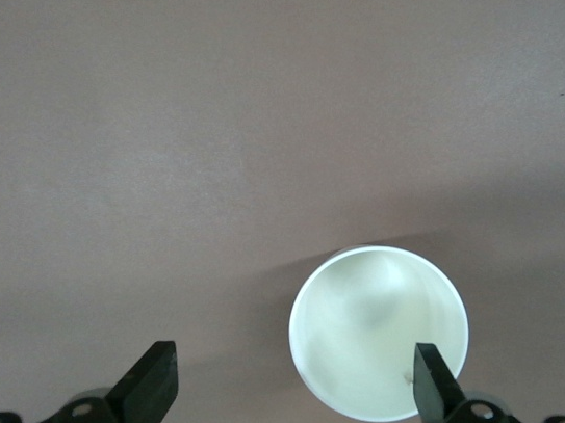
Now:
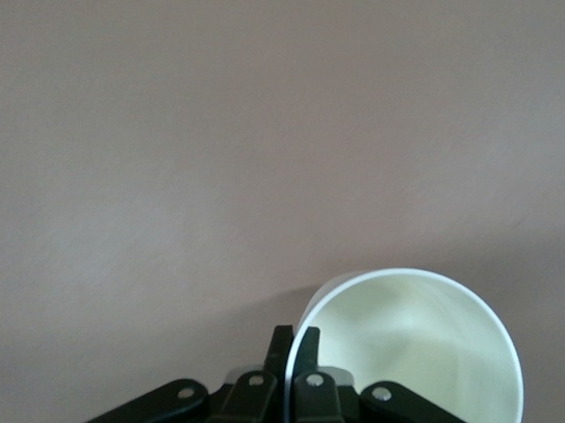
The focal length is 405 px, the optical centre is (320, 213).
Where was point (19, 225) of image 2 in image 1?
[81, 116]
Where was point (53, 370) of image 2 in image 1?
[129, 246]
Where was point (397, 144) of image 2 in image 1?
[440, 19]
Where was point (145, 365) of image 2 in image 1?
[209, 239]
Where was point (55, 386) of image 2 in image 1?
[132, 259]
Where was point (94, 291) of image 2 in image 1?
[156, 175]
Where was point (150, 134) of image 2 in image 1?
[194, 20]
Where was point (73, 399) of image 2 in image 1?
[149, 271]
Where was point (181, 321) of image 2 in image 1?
[239, 199]
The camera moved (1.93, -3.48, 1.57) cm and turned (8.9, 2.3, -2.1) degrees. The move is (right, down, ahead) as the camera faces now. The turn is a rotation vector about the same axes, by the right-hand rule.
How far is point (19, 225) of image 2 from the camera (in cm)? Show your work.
Same point in image 1: (81, 116)
Lens distortion: small
Corrected for the turn = (81, 116) rotated by (-8.9, -2.3, 2.1) degrees = (68, 170)
Disparity in y = 170 − 225 = -55 px
Pixels from centre = 170 − 213 = -43 px
Depth = (focal length × move down − pixels from centre × move ahead) ÷ disparity = (405 × (-3.48) − (-43) × 1.57) ÷ (-55) = (-1409.4 − (-67.51)) ÷ (-55) = -1341.89 ÷ (-55) = 24.4 cm
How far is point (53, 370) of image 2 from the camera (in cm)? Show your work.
Same point in image 1: (129, 246)
Lens distortion: small
Corrected for the turn = (129, 246) rotated by (-8.9, -2.3, 2.1) degrees = (101, 304)
Disparity in y = 304 − 370 = -66 px
Pixels from centre = 304 − 213 = 91 px
Depth = (focal length × move down − pixels from centre × move ahead) ÷ disparity = (405 × (-3.48) − 91 × 1.57) ÷ (-66) = (-1409.4 − 142.87) ÷ (-66) = -1552.27 ÷ (-66) = 23.5 cm
